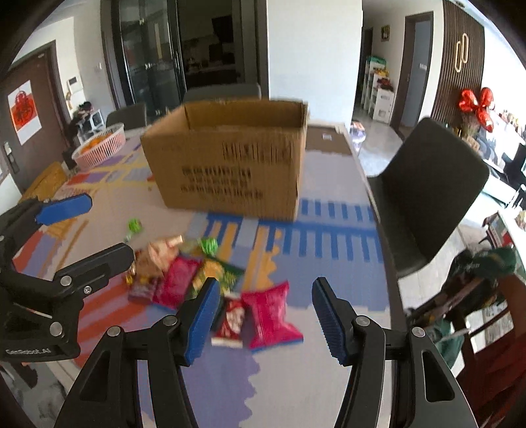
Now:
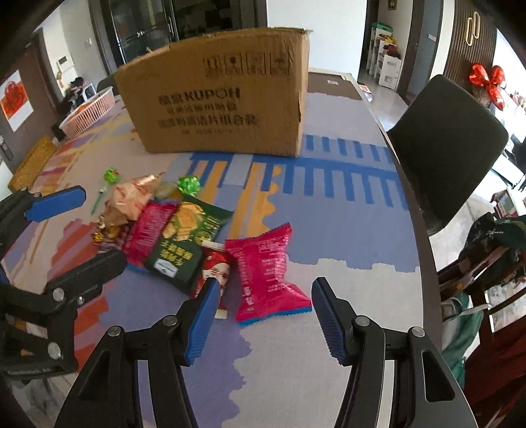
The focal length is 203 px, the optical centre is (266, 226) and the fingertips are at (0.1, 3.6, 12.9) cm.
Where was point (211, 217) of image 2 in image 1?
[229, 273]
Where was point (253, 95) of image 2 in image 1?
[261, 177]
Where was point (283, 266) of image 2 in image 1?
[283, 311]
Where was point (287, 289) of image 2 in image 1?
[286, 327]
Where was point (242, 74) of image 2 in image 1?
[253, 160]
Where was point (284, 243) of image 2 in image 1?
[284, 295]
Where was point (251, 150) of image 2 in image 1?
[257, 215]
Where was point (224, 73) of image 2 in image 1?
[238, 158]
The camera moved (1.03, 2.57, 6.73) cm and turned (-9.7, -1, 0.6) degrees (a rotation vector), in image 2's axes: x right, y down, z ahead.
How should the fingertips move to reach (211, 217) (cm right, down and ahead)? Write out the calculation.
In image 1: (229, 273)
Lens distortion: small
Corrected for the turn = (229, 273) rotated by (9.7, 1, -0.6) degrees = (234, 238)
Disparity in x = 234 - 211 = 23 px
Pixels from centre = 234 - 266 = -32 px
Depth = (focal length × move right - pixels from centre × move ahead) / disparity = (203 × 1.03 - (-32) × 6.73) / 23 = (209.09 - (-215.36)) / 23 = 424.45 / 23 = 18.5 cm
Right of the camera = (x - centre x) × depth / focal length = (211 - 266) × 18.5 / 203 = -5.0 cm
Down from the camera = (y - centre y) × depth / focal length = (217 - 226) × 18.5 / 203 = -0.8 cm
Offset = (right, down, depth) - fingertips = (-5.0, -0.8, 18.5) - (0.1, 3.6, 12.9) = (-5.1, -4.4, 5.6) cm
Would closing now pinch that exact spot? no
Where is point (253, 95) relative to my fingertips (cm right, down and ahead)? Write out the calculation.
In image 1: (261, 177)
Lens distortion: too large to triangulate
Depth by eye ≈ 17.0 cm
Right of the camera ≈ -1.2 cm
Down from the camera ≈ -13.0 cm
Offset = (right, down, depth) - fingertips = (-1.2, -13.0, 17.0) - (0.1, 3.6, 12.9) = (-1.3, -16.6, 4.1) cm
Would closing now pinch that exact spot? no
